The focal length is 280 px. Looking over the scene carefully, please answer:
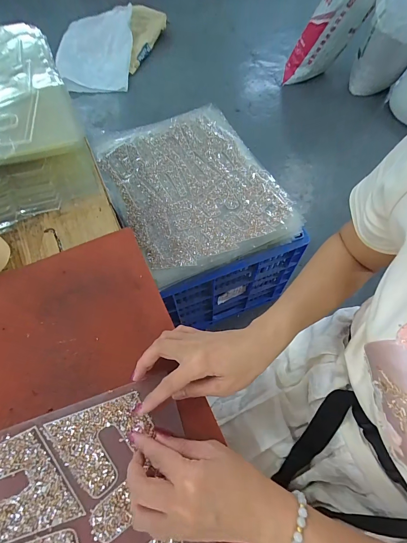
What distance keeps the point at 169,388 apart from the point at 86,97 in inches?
68.38

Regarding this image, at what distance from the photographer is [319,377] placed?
40.7 cm

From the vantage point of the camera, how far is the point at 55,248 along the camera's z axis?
0.453m

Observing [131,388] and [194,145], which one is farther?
[194,145]

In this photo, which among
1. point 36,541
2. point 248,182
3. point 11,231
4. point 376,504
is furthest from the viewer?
point 248,182

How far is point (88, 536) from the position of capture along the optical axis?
0.934 ft

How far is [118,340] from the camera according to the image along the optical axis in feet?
1.258

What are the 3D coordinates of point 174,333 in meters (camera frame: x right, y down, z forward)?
(-0.036, 0.076, 0.346)

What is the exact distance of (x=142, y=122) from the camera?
1.907 metres

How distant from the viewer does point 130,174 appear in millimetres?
788

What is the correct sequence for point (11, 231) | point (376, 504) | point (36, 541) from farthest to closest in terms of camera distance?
1. point (11, 231)
2. point (376, 504)
3. point (36, 541)

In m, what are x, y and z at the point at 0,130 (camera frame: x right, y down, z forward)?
(-0.319, -0.221, 0.443)

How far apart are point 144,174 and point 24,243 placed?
419mm

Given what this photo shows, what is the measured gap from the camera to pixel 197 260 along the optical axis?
67.6 centimetres

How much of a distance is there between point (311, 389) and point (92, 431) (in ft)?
0.986

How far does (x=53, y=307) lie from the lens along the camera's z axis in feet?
1.297

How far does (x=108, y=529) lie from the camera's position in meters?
0.286

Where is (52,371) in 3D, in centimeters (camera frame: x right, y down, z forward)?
(-19.3, 12.7, 36.1)

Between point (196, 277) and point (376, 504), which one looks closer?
point (376, 504)

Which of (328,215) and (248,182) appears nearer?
(248,182)

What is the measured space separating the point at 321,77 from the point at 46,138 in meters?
1.935

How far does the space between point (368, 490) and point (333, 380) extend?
0.406ft

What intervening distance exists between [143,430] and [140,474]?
0.197ft
